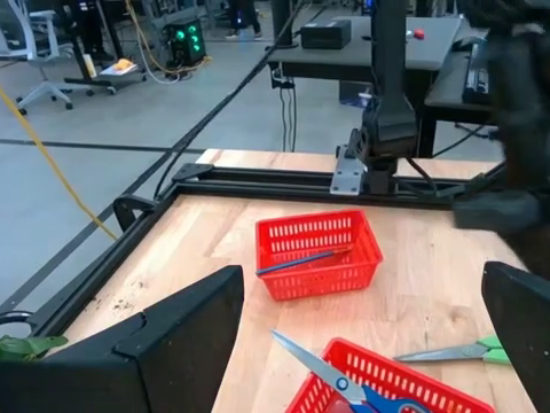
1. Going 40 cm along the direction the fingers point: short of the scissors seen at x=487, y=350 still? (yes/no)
no
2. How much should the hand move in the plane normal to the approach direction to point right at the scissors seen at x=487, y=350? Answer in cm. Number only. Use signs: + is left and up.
[-16.6, -22.8]
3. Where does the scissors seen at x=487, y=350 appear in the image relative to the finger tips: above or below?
below
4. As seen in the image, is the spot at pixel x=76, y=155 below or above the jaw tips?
above
